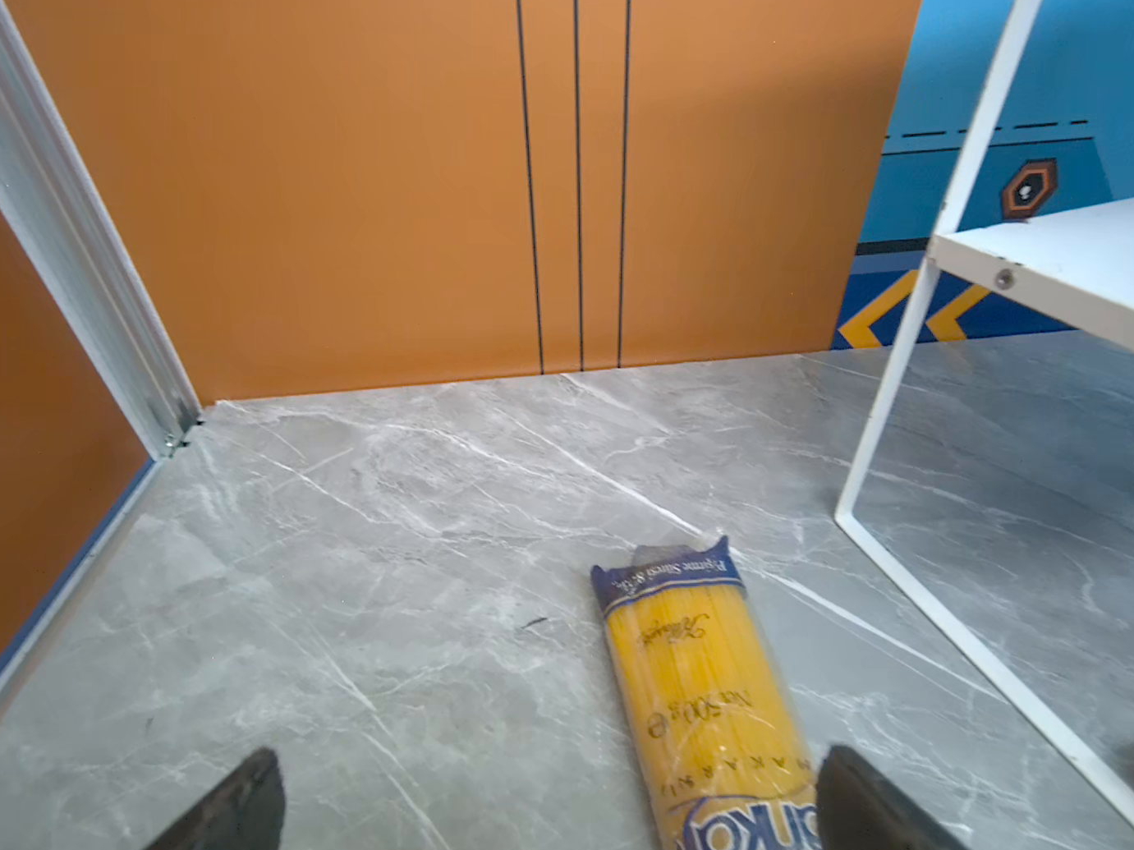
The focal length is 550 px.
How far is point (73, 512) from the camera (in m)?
0.399
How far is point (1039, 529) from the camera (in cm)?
33.2
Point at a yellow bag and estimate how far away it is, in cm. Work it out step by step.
Pixel: (727, 767)
Edge pixels: (646, 782), (803, 743)
Size in the image = √((803 - 646)² + (782 - 743)²) = 162 px
Actual size ≈ 6.4 cm
Depth = focal length × actual size / size in the image = 550 × 6.4 / 162 = 21.7 cm
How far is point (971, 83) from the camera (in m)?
0.405
